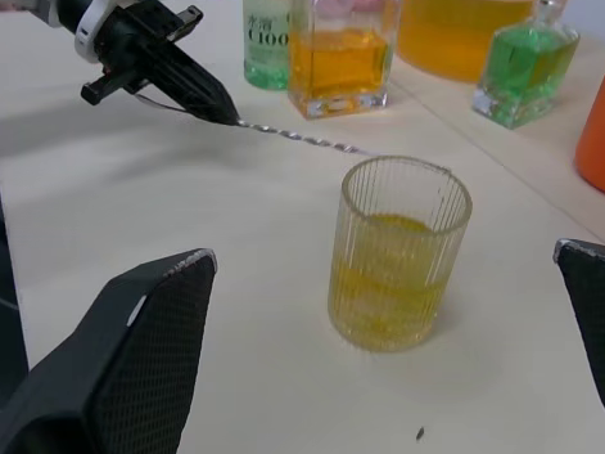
Tell me the distance between pixel (175, 434) and pixel (333, 319). I need it in centimeters. Digits only.
22.9
From where the camera is, is pixel (84, 147) the more distant one compared to pixel (175, 434)?
yep
Between pixel (149, 302) and pixel (333, 319), which is nearer the lens?
pixel (149, 302)
Depth to pixel (25, 286), please. I need it in centimeters. Digits only.
31.2
Give me the depth of pixel (207, 108). I need it in centimeters. Digits only.
40.0
What's the depth to pixel (41, 5)? I need it in centimeters. Digits only.
38.4
